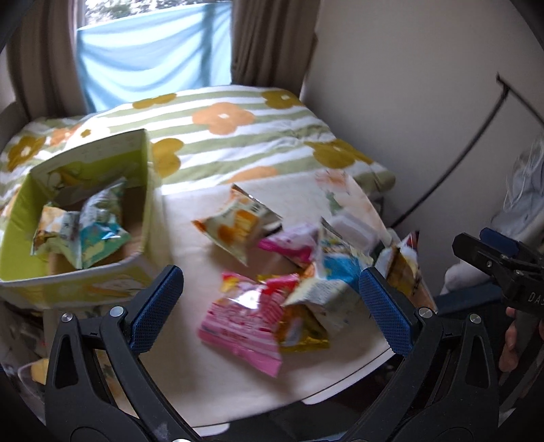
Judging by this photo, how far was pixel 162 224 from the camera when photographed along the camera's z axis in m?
0.279

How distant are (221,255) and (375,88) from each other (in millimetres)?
954

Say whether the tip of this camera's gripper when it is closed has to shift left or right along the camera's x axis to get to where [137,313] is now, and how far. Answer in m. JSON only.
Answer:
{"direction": "left", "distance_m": 0.054}

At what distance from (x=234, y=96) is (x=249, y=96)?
88 millimetres

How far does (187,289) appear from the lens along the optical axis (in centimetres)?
27.1

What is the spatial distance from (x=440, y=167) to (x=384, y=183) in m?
0.254

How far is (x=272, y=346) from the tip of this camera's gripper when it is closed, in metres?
0.130

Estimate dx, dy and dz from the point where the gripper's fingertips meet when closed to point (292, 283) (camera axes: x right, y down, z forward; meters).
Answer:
(0.024, 0.054, 0.106)

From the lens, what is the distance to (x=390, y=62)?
24.83 inches

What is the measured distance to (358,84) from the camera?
0.855m

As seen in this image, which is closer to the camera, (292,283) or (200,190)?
(292,283)

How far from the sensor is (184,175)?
2.135 feet

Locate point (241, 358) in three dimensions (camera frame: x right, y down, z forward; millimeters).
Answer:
(-40, 199, 224)

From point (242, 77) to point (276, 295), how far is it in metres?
1.364

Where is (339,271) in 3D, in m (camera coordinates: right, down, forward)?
(0.076, 0.071, 0.220)

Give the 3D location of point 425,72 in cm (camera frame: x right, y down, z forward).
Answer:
(58.3, -51.5, 50.3)

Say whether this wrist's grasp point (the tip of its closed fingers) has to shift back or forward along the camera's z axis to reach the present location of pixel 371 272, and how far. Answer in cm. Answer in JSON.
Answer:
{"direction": "back", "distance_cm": 3.4}

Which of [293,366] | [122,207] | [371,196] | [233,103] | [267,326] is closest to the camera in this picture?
[267,326]

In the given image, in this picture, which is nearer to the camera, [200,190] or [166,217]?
[166,217]

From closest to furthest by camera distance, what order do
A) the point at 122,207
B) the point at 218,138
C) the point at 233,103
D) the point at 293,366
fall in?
the point at 293,366 → the point at 122,207 → the point at 218,138 → the point at 233,103

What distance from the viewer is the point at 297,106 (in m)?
1.031

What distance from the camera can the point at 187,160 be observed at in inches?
27.55

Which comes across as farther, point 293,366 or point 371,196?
point 371,196

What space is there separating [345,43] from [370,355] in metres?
1.275

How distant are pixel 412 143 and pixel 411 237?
0.618 meters

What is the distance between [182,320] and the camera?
242 millimetres

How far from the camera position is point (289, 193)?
0.418 metres
